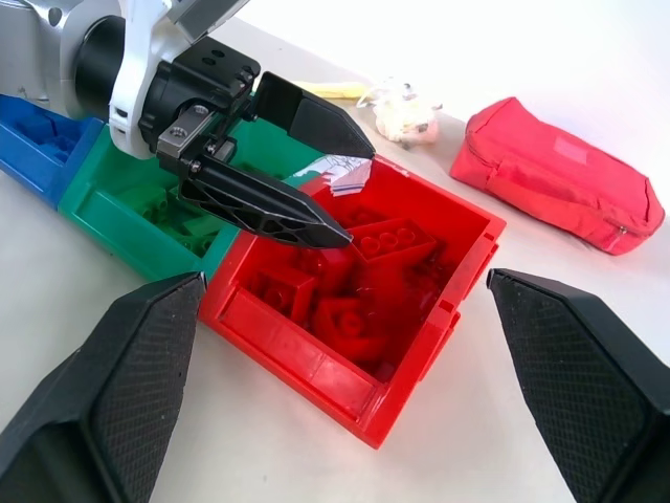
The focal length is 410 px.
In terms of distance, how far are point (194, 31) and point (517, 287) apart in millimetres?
145

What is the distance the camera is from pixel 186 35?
0.512 ft

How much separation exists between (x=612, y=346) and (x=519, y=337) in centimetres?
2.4

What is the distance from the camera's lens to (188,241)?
27.6 cm

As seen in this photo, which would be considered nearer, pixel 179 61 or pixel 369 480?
pixel 179 61

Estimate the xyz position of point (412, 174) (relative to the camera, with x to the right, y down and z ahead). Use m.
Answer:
(0.064, -0.059, 0.315)

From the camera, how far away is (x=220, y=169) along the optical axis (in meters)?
0.17

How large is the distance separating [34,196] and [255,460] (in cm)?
25.8

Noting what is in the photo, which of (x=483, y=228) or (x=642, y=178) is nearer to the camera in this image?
(x=483, y=228)

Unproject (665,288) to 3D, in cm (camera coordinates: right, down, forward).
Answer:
(34.6, 3.8, 42.0)

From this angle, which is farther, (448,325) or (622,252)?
(622,252)

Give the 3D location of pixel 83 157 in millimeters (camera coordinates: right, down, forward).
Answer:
(-155, -59, 258)

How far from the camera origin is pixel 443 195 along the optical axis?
0.30 meters

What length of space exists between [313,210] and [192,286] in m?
0.10

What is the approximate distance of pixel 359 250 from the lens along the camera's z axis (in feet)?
0.89

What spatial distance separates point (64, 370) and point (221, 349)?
7.53 inches

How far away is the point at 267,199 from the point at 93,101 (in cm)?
9.0

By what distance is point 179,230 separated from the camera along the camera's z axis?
0.960ft

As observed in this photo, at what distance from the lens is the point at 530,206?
463 mm

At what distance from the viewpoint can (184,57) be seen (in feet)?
0.56

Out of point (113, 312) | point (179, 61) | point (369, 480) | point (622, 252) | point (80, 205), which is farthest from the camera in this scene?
point (622, 252)

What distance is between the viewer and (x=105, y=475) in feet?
0.19

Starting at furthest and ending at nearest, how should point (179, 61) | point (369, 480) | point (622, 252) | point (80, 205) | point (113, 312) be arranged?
point (622, 252) → point (80, 205) → point (369, 480) → point (179, 61) → point (113, 312)
